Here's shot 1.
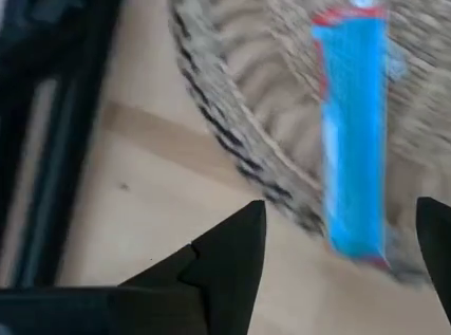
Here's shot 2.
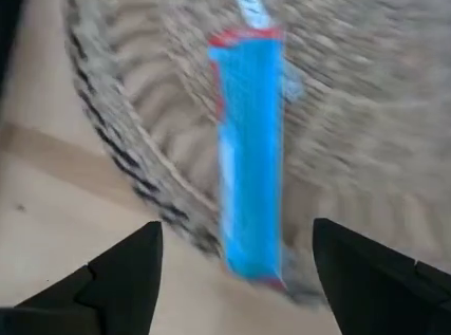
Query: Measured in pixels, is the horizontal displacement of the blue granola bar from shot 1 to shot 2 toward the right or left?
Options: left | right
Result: left
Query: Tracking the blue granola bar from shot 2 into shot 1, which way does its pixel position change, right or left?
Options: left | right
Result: right
